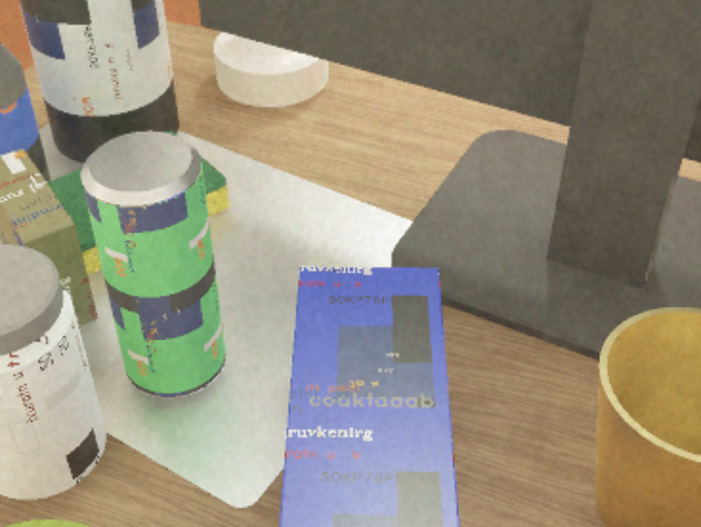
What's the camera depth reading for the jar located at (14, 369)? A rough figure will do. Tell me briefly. Maybe 0.39m.
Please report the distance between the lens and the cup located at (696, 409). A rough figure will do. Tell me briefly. That's 0.45m.
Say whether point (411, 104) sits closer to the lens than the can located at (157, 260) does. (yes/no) no
